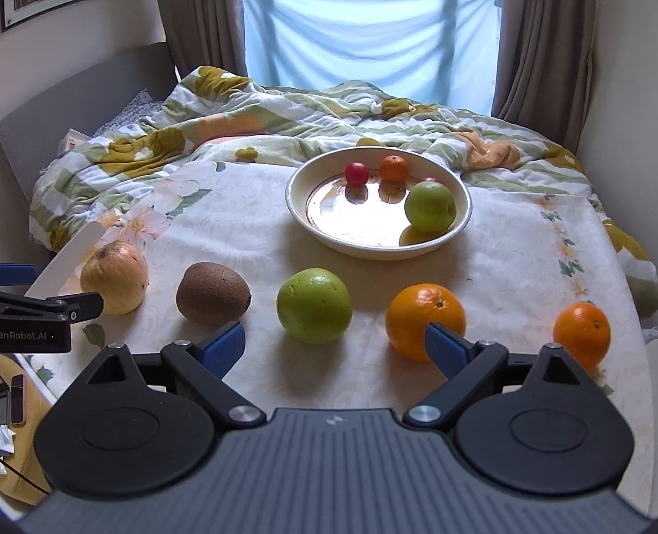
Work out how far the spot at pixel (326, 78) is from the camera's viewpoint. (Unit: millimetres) around 1393 millimetres
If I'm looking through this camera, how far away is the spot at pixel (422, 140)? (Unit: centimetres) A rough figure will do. around 84 centimetres
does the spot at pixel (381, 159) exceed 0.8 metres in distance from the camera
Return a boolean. false
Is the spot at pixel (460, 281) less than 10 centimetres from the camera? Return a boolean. false
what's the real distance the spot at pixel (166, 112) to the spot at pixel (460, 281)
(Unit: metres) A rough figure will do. around 1.16 metres
